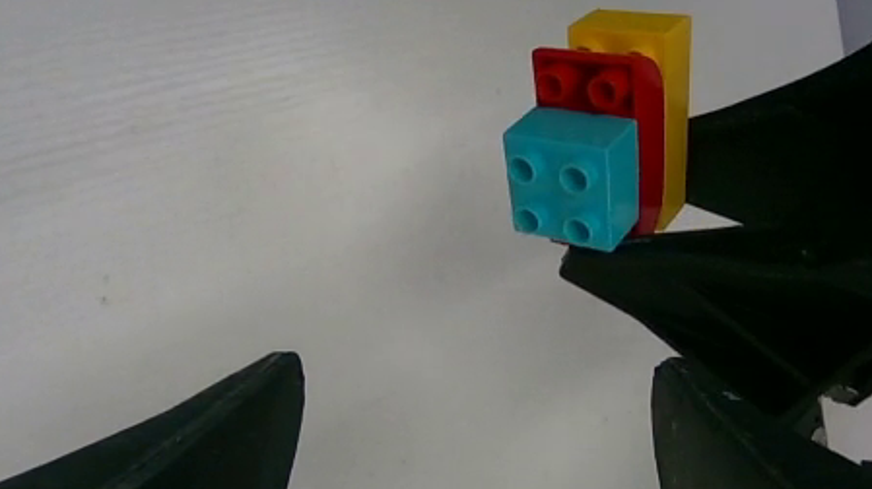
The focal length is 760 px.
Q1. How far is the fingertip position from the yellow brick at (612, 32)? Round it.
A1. Roughly 0.11m.

